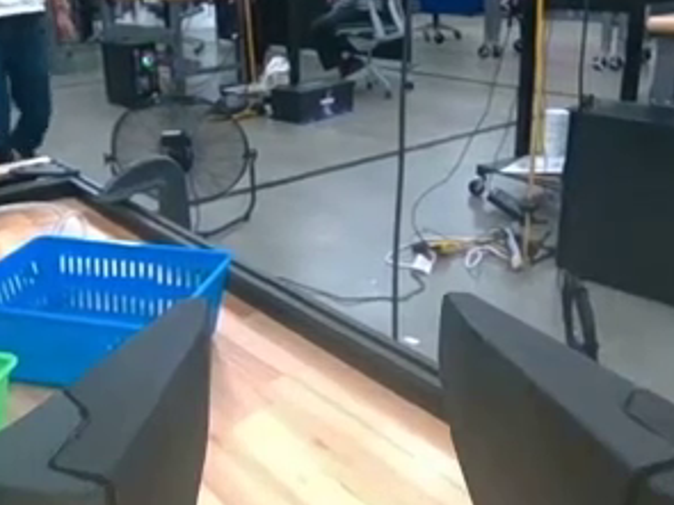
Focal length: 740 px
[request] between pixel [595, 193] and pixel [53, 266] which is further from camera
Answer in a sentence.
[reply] Pixel [595, 193] is further away.
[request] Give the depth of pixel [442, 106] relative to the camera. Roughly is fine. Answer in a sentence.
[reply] It's roughly 506 cm from the lens.
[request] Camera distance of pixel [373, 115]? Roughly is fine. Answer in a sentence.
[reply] Pixel [373, 115] sits about 486 cm away.
